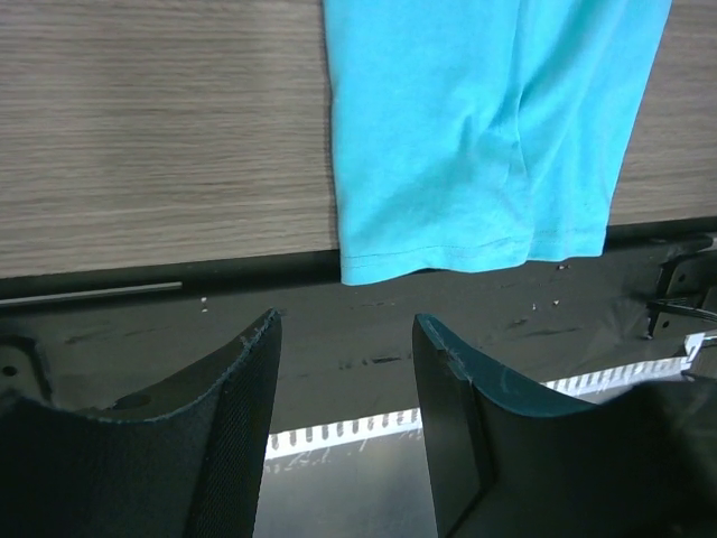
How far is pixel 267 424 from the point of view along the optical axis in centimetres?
12.5

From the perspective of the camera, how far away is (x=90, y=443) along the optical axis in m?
0.044

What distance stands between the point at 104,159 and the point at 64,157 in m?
0.016

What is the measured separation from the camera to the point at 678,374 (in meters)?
0.387

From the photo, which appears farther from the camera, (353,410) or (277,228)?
(353,410)

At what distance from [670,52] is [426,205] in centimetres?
17.4

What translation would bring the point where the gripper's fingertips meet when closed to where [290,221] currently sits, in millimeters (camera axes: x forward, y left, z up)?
(84, 33, 45)

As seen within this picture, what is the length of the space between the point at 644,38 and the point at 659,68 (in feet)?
0.091

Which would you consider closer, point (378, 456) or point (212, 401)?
point (212, 401)

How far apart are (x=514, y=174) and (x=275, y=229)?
5.37 inches

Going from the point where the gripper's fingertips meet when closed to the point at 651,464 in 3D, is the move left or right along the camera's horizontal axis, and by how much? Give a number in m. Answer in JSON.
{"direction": "right", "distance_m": 0.029}

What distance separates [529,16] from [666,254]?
20.6 cm

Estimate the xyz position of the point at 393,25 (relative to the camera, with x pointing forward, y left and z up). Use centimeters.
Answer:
(20.8, -1.6, 11.7)

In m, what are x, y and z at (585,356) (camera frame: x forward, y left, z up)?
(0.342, -0.177, -0.067)

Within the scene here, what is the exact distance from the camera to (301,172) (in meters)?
0.225

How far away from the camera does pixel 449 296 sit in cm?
28.1

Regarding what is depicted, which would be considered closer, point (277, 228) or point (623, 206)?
point (277, 228)

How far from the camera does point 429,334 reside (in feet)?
0.410

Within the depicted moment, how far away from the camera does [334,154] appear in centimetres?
22.2

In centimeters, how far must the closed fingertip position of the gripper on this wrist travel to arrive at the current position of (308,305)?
11.0

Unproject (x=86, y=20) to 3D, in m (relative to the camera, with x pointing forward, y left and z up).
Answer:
(0.176, 0.110, 0.101)

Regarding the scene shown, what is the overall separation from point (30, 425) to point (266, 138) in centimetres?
19.3

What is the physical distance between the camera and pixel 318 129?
0.717ft

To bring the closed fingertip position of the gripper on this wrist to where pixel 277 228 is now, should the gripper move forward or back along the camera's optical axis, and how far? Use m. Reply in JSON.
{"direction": "forward", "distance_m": 0.083}

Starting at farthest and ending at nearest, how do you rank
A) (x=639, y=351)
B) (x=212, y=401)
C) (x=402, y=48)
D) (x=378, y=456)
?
(x=639, y=351) > (x=378, y=456) > (x=402, y=48) > (x=212, y=401)

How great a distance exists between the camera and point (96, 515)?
0.048 meters

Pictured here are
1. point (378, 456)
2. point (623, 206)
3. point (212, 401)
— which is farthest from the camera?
point (378, 456)
